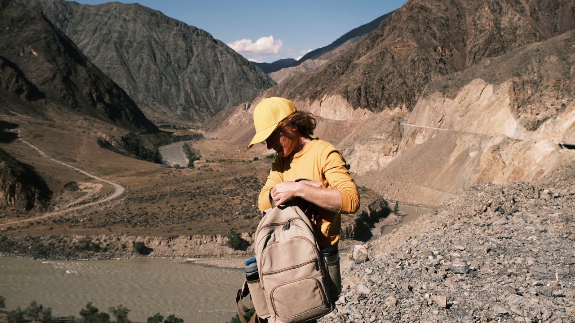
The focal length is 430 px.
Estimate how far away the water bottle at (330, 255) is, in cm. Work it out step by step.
Edges: (320, 251), (338, 251)
Physical span: about 11.3 cm
Span in pixels = 338 - 320 = 18 px
Depth = focal length * physical span / span in pixels = 430 * 11.3 / 18 = 269.9 cm
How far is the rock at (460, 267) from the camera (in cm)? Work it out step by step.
Edges: (449, 266), (468, 268)
Physical span: about 33.5 cm
Span in pixels = sqrt((468 - 449)^2 + (268 - 266)^2) = 19 px
Depth = focal length * physical span / span in pixels = 430 * 33.5 / 19 = 758.2 cm
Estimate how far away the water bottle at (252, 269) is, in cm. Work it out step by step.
Edges: (249, 258), (253, 281)
Physical span: about 13.8 cm
Span in pixels = sqrt((253 - 249)^2 + (281 - 258)^2) = 23 px
Depth = focal length * physical span / span in pixels = 430 * 13.8 / 23 = 258.0 cm
